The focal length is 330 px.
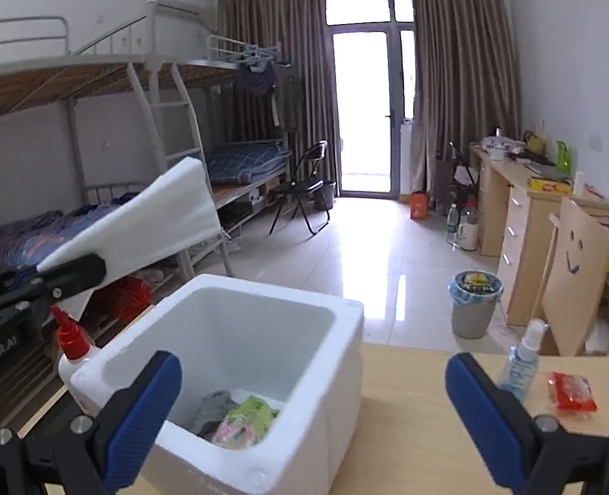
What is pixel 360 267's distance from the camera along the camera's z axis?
2.262 meters

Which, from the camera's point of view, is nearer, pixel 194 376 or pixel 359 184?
pixel 194 376

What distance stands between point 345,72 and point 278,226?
190.6cm

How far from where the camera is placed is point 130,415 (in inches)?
2.87

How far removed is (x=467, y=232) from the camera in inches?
91.94

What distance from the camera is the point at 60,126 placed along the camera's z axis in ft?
6.011

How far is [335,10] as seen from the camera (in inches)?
118.00

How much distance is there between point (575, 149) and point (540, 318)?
134.0 cm

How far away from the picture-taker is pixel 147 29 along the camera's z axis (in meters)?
1.435

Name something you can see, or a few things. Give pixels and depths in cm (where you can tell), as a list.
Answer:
- grey cloth [213, 408]: 24.8 cm
- red packet [571, 392]: 26.9 cm
- red nozzle [72, 352]: 22.2 cm
- white foam box [259, 379]: 32.6 cm
- curtained glass door [368, 111]
- small blue spray bottle [521, 360]: 26.6 cm

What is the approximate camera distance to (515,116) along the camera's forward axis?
261.8 cm

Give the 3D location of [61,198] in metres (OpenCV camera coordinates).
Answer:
(-1.831, -0.393, 1.956)

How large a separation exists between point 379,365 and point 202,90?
3.829 m

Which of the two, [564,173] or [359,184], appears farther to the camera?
[359,184]

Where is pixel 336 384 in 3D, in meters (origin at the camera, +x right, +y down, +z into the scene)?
(0.021, 0.089, 0.200)

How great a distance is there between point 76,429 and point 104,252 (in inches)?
4.79

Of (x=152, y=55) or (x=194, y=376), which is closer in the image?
(x=194, y=376)

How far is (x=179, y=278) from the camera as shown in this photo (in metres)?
2.217
